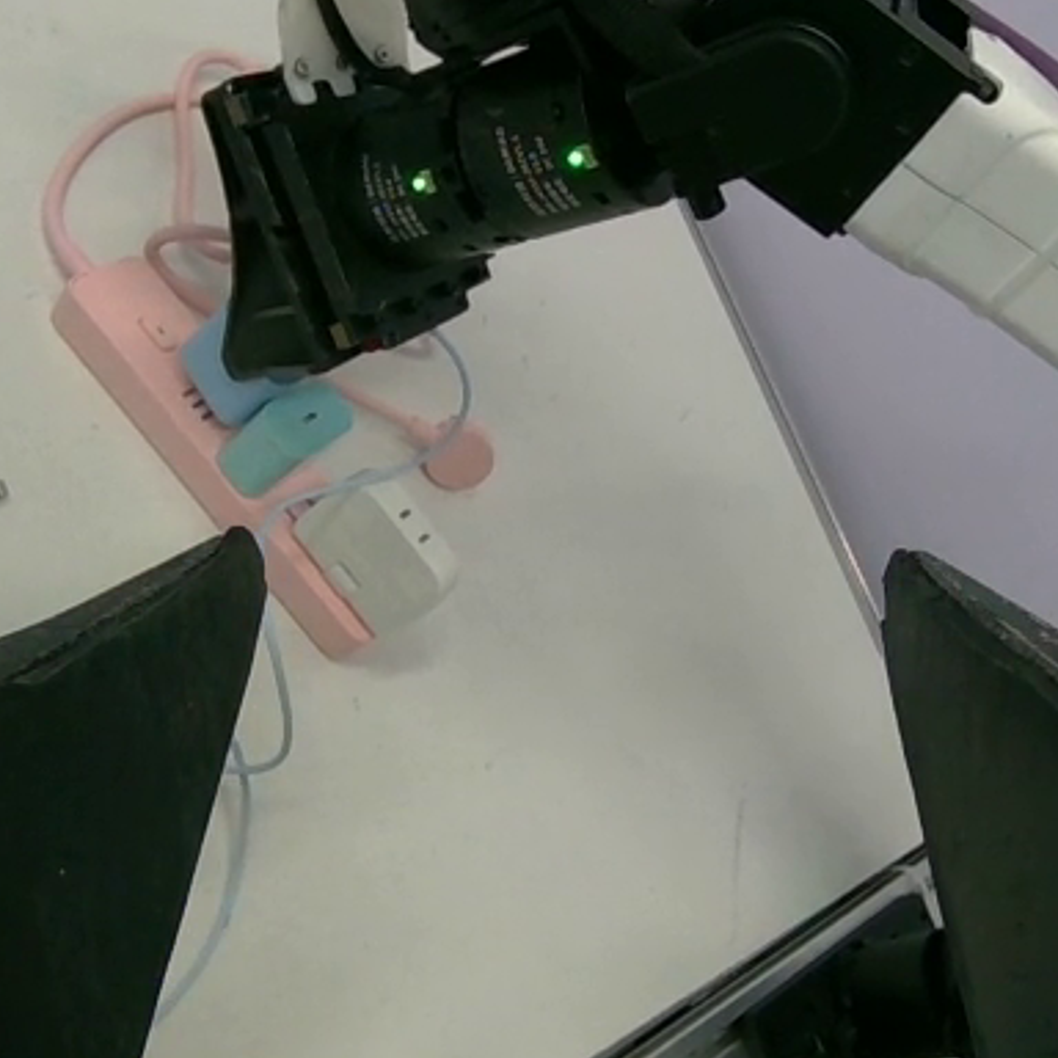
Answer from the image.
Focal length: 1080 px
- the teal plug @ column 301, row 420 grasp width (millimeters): 27
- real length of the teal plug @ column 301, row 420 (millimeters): 60
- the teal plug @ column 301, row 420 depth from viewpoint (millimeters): 453
